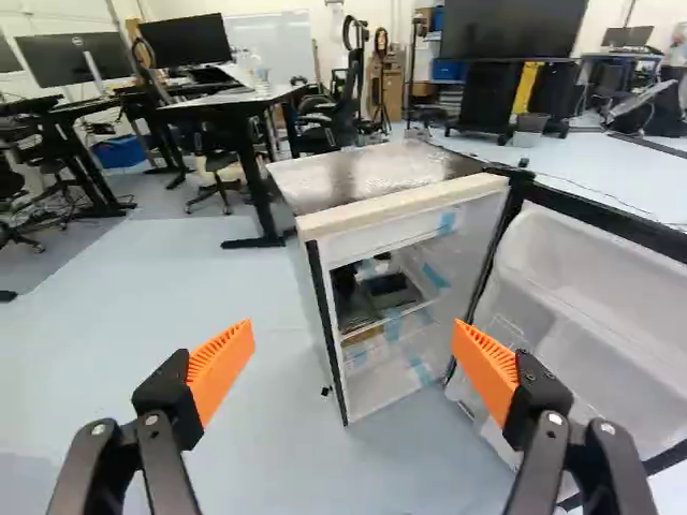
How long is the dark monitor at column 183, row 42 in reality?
0.53 m.
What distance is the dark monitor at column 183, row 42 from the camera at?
1.76 m.
